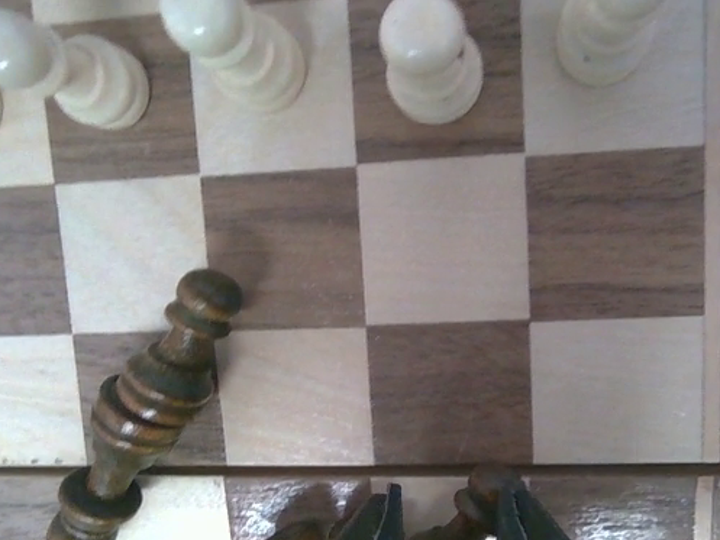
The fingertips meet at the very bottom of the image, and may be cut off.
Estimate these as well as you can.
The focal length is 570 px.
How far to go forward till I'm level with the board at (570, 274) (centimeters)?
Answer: 2.5 centimeters.
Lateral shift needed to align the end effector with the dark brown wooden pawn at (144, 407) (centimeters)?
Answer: 5.3 centimeters to the left.
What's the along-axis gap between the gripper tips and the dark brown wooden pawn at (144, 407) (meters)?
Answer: 0.010 meters.
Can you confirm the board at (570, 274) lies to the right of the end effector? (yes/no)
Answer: Yes.
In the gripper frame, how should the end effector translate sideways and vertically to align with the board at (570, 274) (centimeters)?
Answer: 2.1 centimeters to the right; 3.5 centimeters up.
